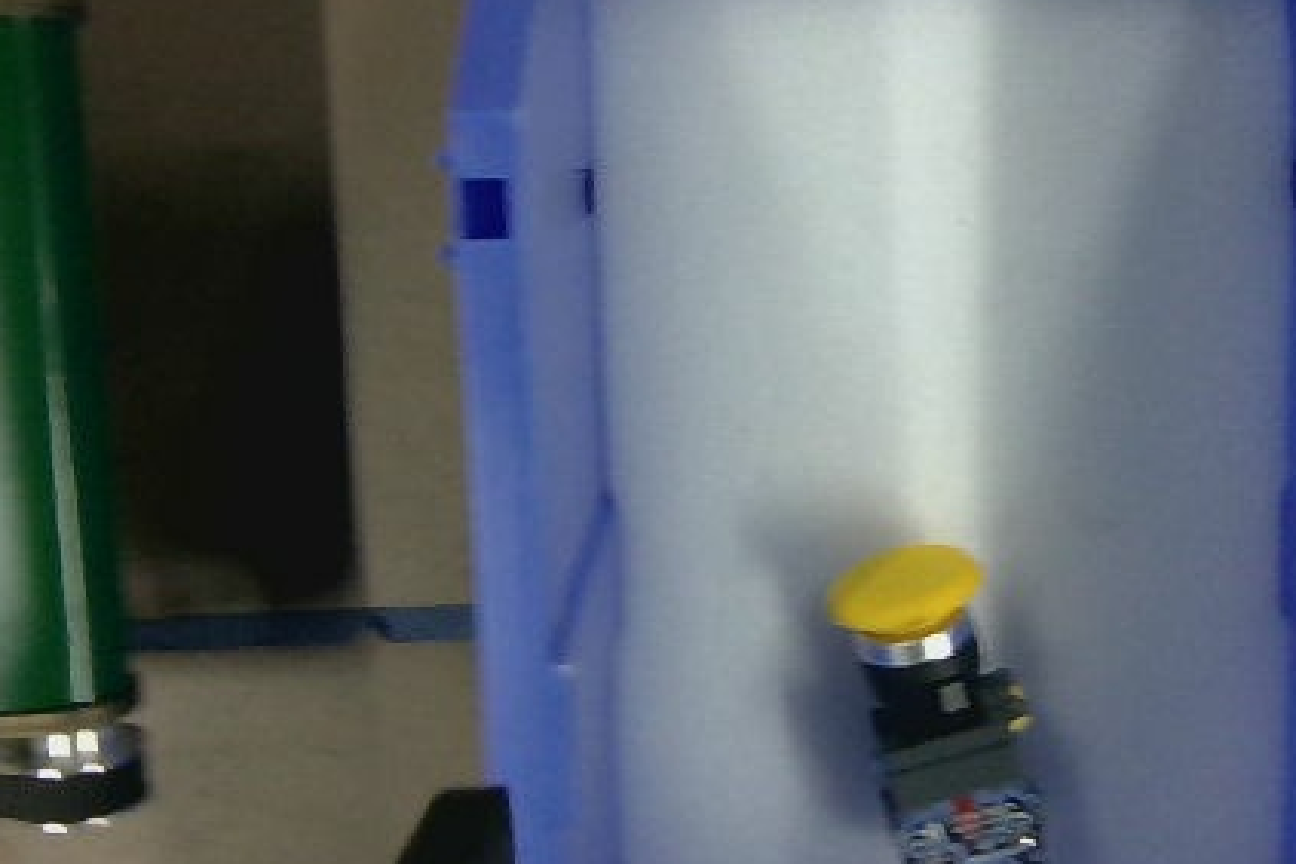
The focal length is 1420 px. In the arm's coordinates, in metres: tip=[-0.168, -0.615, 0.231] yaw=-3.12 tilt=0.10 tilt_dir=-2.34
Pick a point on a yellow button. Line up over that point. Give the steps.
Yellow button: pixel (905, 592)
Spot straight below the gripper: (827, 502)
Error right in the image ≈ 0.017 m
Error up in the image ≈ -0.018 m
Image right, in the arm's axes = (cos(yaw), sin(yaw)) = (cos(-3.12), sin(-3.12)) = (-1.000, -0.022)
Image up, in the arm's axes = (-sin(yaw), cos(yaw)) = (0.022, -1.000)
Move = error right × image right + error up × image up = 0.017 × (-1.000, -0.022) + (-0.018) × (0.022, -1.000) = (-0.017, 0.018) m
New position = tip + move = (-0.168, -0.615) + (-0.017, 0.018) = (-0.185, -0.597) m
Distance to move = √((-0.017)² + 0.018²) = 0.025 m
Lined up to begin with (within 0.02 m)? 0.025 ≥ 0.02, so no
